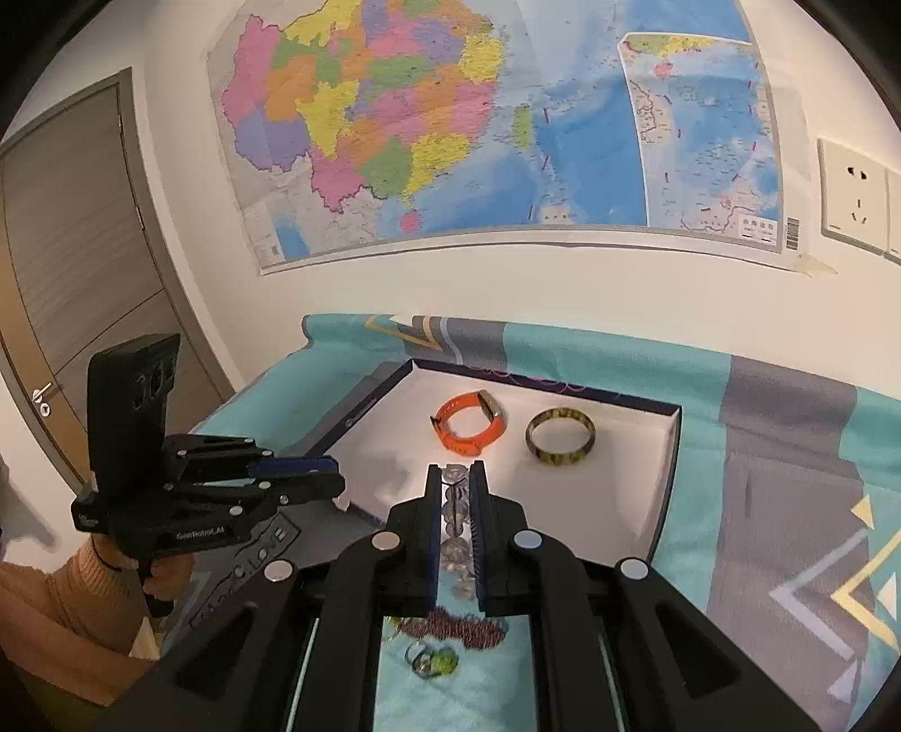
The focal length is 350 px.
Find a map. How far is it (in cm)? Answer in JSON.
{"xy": [370, 123], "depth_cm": 32.7}
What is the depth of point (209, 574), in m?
0.24
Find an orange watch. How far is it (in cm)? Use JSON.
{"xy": [464, 446], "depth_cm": 29.4}
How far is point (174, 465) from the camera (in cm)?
16.0
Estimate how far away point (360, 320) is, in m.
0.54
